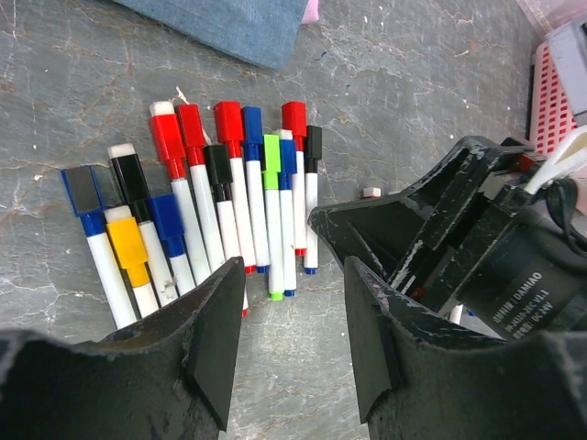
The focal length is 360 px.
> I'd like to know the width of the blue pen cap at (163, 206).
13 millimetres
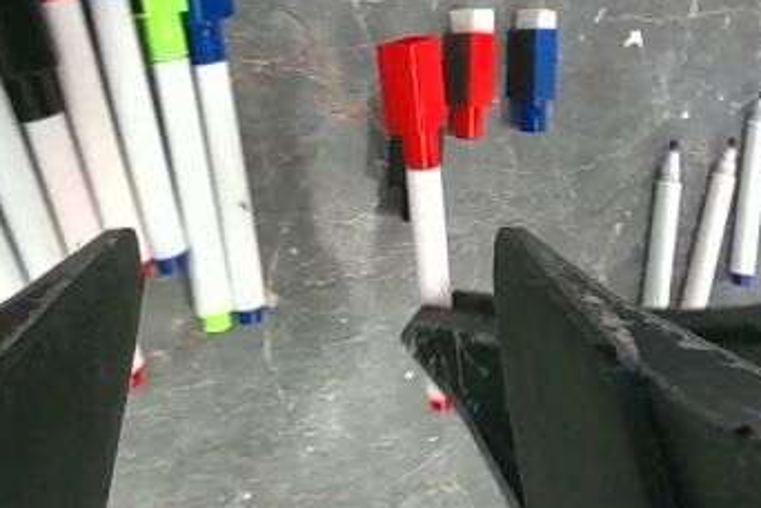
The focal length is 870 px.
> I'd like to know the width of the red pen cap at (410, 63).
15 millimetres
